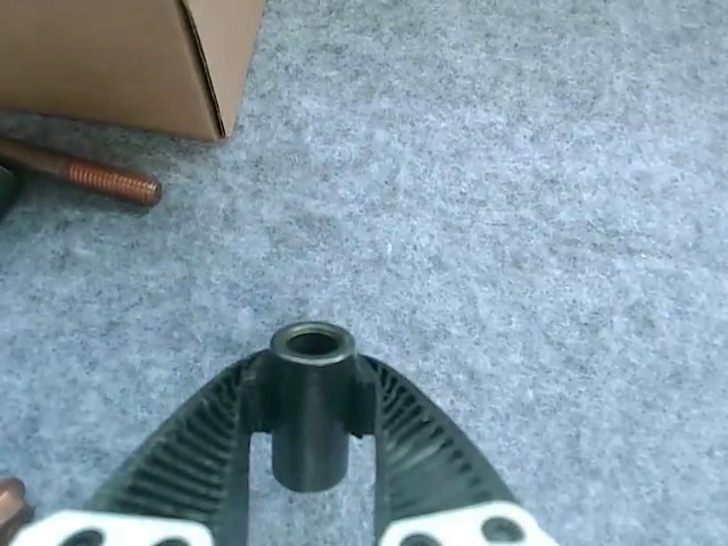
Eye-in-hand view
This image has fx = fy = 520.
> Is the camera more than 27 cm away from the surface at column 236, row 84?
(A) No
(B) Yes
A
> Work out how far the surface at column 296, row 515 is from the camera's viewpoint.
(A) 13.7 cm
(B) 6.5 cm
A
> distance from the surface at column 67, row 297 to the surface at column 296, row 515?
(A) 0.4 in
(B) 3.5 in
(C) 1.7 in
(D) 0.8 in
B
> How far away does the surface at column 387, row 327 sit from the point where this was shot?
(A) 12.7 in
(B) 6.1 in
B
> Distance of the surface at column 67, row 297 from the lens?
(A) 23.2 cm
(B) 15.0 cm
B
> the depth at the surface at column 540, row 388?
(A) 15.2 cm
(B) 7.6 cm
A
